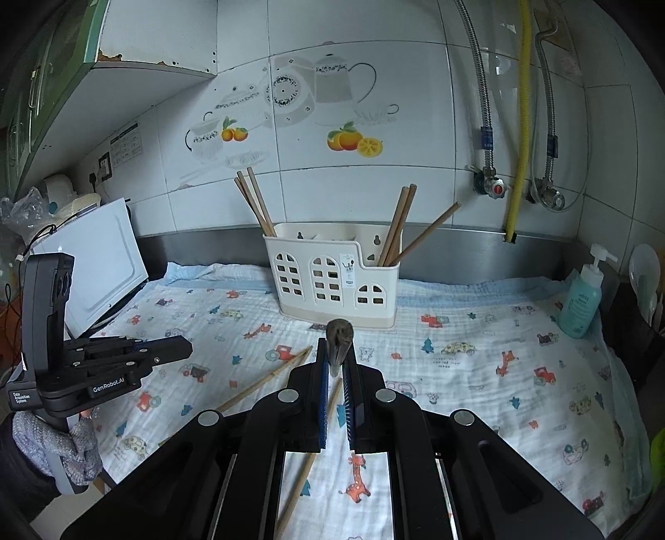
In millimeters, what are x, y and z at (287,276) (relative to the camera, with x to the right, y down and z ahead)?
(-67, -9, 384)

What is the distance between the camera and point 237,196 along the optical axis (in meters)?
0.506

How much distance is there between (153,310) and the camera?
46.5cm

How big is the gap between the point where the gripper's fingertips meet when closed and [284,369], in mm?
219

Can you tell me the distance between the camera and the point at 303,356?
0.344m

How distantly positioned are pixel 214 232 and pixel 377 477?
55.2 cm

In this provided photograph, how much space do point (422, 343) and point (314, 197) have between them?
329mm

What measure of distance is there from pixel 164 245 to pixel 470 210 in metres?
0.745

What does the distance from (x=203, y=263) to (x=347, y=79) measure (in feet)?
1.725

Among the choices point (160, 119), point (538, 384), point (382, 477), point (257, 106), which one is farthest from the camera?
point (160, 119)

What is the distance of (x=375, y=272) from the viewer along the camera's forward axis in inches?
13.05

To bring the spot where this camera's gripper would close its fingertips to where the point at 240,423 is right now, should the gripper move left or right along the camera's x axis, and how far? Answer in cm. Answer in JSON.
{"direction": "left", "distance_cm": 3.0}

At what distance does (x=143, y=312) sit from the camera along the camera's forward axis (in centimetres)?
45.7

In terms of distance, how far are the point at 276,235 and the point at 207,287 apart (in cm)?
25.7

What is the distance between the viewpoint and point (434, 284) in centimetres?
47.3

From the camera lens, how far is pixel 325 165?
44.1cm

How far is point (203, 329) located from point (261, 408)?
0.394 meters

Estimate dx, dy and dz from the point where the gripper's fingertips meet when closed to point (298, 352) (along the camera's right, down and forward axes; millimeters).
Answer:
(-48, 62, 222)

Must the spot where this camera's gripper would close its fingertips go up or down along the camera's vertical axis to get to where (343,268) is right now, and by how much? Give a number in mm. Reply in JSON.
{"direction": "up", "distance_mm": 55}

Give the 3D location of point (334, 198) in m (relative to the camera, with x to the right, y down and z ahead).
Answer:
(0.005, -0.161, 0.470)

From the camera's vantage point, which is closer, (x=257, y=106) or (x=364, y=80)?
(x=364, y=80)

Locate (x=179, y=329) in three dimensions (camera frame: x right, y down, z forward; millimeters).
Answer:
(-277, 86, 402)

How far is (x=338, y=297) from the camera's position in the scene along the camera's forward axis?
0.367 metres

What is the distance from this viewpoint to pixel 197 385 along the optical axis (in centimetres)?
29.9

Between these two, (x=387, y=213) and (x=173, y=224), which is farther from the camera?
(x=173, y=224)

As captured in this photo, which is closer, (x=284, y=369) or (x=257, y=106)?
(x=284, y=369)

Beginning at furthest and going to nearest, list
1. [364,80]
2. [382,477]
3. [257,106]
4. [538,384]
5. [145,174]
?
[145,174], [257,106], [364,80], [538,384], [382,477]
